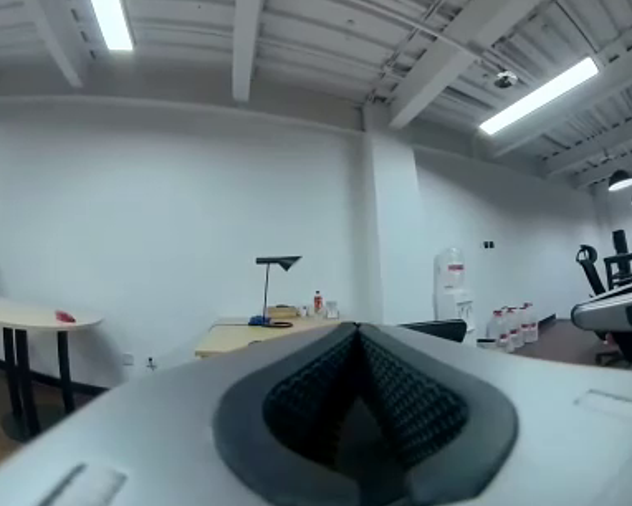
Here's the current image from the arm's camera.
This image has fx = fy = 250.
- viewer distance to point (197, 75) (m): 2.0
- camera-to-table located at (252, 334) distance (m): 1.5
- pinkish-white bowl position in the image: Can't see any pinkish-white bowl.
